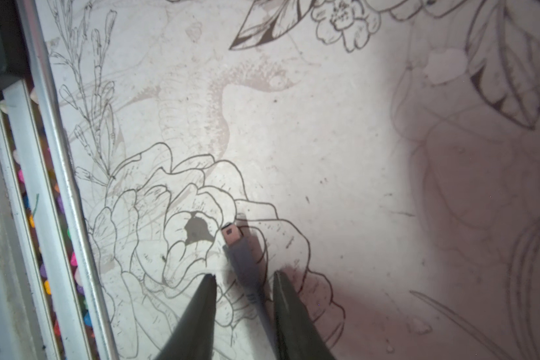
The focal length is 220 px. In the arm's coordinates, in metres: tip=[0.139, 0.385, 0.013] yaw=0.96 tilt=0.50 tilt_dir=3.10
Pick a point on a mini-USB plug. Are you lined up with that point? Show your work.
Mini-USB plug: at (236, 244)
Spot straight below the gripper: (247, 283)
Gap right in the image ~ -0.005 m
Gap up in the image ~ 0.016 m
Image right, in the arm's axes = (cos(yaw), sin(yaw)) = (cos(0.96), sin(0.96)) = (0.574, 0.819)
Image up, in the arm's axes = (-sin(yaw), cos(yaw)) = (-0.819, 0.574)
Move = gap right * image right + gap up * image up = -0.005 * (0.574, 0.819) + 0.016 * (-0.819, 0.574) = (-0.016, 0.005) m
Goal = tip + move = (0.139, 0.385) + (-0.016, 0.005) = (0.123, 0.390) m
Length of the move = sqrt((-0.016)**2 + 0.005**2) = 0.017 m
Lined up (within 0.02 m)? 0.017 < 0.02, so yes
